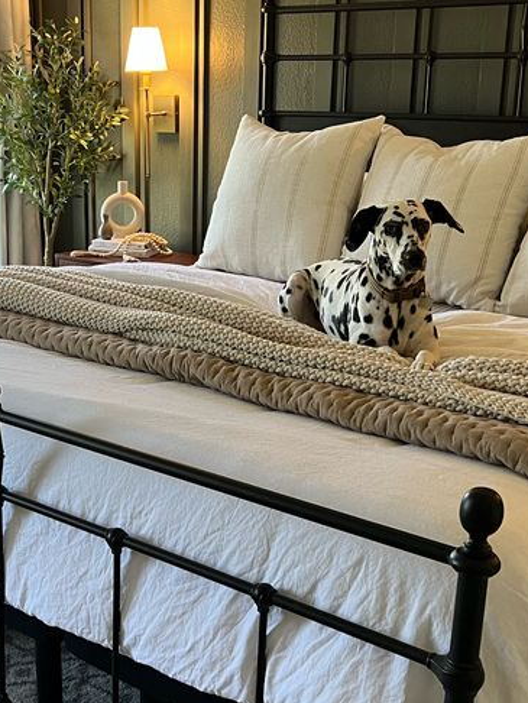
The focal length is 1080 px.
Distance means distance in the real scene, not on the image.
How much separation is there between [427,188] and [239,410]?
142 centimetres

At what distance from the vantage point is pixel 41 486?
201 cm

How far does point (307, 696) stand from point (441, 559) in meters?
0.40

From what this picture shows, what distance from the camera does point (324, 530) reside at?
5.36 ft

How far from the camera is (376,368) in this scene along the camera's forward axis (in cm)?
208

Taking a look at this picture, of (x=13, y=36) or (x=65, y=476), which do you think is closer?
(x=65, y=476)

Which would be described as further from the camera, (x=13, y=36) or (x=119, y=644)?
(x=13, y=36)

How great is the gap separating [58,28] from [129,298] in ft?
8.93

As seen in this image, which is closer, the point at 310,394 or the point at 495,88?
the point at 310,394

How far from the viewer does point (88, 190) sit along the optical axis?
4946mm

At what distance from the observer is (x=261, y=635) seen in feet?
5.38

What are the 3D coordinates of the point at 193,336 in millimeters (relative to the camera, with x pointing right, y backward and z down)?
(-151, -2279, -31)

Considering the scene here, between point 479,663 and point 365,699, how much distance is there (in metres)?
0.24

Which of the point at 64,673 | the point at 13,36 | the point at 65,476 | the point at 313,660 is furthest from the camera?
the point at 13,36

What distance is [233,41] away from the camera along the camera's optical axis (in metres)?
4.32

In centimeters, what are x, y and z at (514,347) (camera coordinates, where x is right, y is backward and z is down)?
(58, -255, -1)

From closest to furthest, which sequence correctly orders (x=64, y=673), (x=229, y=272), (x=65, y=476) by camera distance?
(x=65, y=476) < (x=64, y=673) < (x=229, y=272)

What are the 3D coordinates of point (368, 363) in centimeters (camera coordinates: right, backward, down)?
(20, -211, 3)

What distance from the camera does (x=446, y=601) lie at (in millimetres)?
1509

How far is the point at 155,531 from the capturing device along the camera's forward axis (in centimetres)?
182

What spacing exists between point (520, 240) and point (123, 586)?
173cm

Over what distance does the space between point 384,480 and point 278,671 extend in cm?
34

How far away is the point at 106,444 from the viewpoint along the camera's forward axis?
5.88 feet
